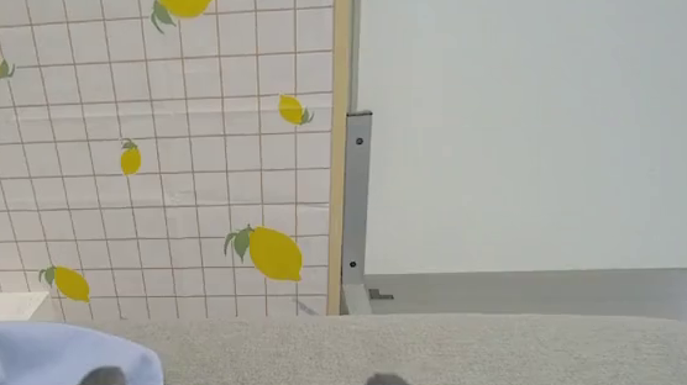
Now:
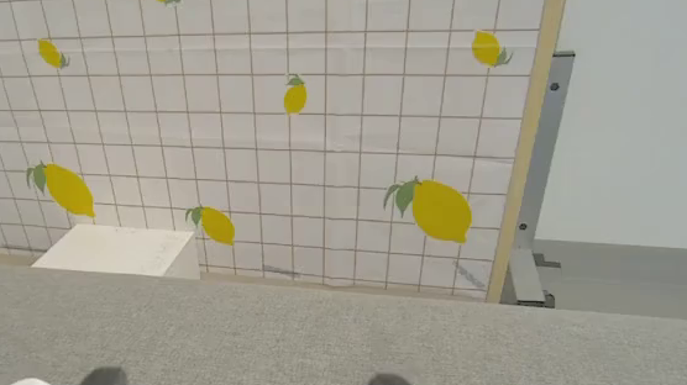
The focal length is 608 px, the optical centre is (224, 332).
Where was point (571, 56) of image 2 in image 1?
[369, 114]
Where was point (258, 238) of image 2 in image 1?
[113, 293]
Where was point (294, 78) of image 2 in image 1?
[127, 142]
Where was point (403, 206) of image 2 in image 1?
[241, 252]
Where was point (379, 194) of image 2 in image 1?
[219, 242]
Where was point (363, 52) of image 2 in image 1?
[187, 117]
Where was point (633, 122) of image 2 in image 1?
[427, 167]
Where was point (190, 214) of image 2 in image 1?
[43, 274]
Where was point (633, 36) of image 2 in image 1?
[415, 95]
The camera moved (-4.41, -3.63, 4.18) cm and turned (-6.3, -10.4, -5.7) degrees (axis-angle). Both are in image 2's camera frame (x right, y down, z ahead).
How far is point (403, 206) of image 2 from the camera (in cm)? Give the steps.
Same point in image 1: (241, 252)
Lens distortion: small
Corrected for the turn = (241, 252) rotated by (6.3, 10.4, 5.7) degrees = (366, 188)
Parallax in x = 366 - 403 = -37 px
Pixels from centre = 366 - 224 = 142 px
Depth = (focal length * move right - pixels from centre * move ahead) / parallax = (608 * (-4.41) - 142 * 4.18) / (-37) = (-2681.28 - 593.56) / (-37) = -3274.84 / (-37) = 88.5 cm
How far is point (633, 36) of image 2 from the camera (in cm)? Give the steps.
Same point in image 1: (415, 95)
Lens distortion: too large to triangulate
Estimated depth: about 82.6 cm
